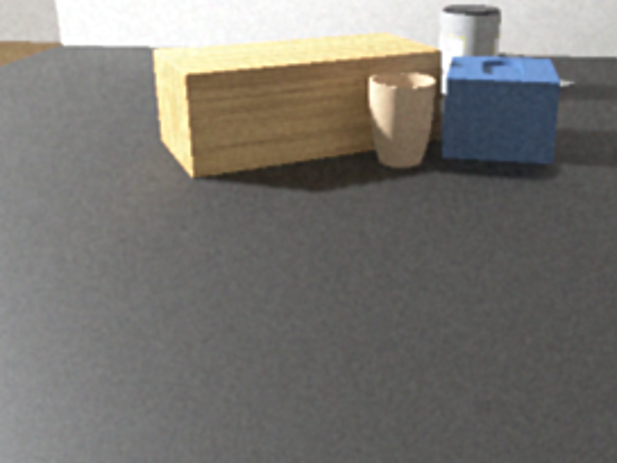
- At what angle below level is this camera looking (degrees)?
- 25°
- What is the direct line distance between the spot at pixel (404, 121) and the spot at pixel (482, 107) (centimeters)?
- 8.0 centimetres
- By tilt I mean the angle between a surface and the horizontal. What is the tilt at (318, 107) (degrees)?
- 90°
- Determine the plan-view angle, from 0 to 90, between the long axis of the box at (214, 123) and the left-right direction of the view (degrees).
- 23°
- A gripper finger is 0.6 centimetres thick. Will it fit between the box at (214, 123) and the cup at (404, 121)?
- yes
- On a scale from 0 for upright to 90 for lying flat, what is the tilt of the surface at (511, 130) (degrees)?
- 0°
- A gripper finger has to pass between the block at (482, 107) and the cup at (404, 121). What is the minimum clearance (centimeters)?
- 1.3 centimetres
